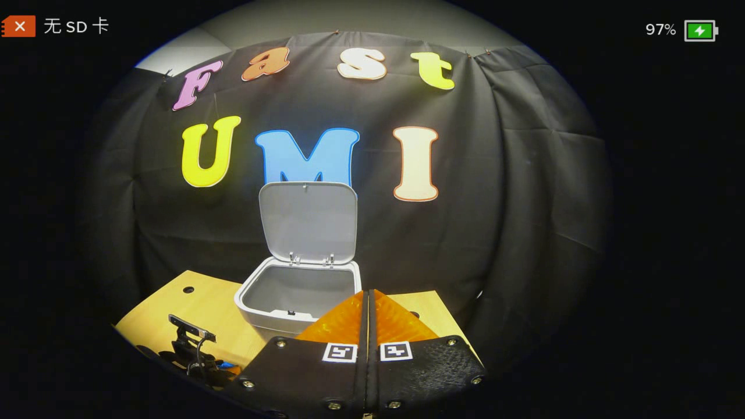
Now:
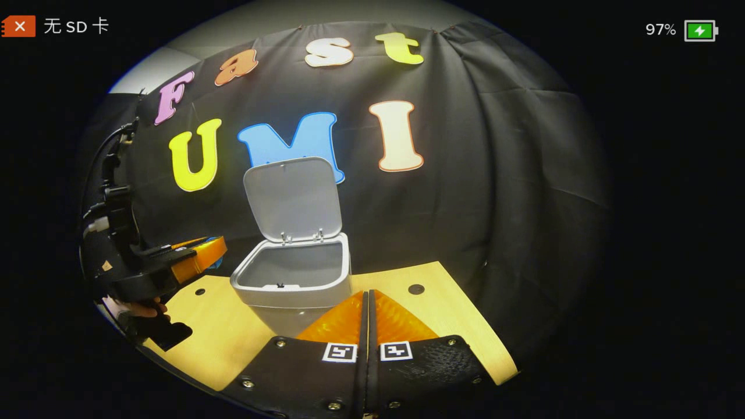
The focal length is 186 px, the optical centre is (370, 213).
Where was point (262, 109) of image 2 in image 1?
[285, 114]
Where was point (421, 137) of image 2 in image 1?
[440, 168]
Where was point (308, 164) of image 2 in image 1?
[331, 190]
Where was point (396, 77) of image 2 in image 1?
[425, 101]
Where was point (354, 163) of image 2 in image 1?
[369, 187]
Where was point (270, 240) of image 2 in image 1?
[277, 257]
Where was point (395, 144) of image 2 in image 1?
[413, 173]
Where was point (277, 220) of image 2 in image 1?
[288, 239]
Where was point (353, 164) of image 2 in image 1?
[368, 187]
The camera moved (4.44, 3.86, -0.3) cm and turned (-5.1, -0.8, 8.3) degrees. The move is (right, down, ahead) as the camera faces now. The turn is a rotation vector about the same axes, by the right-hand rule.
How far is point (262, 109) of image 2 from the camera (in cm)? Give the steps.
Same point in image 1: (285, 114)
Lens distortion: too large to triangulate
Depth ≈ 48.5 cm
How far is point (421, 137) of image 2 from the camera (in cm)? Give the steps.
Same point in image 1: (440, 168)
Lens distortion: too large to triangulate
Depth ≈ 62.1 cm
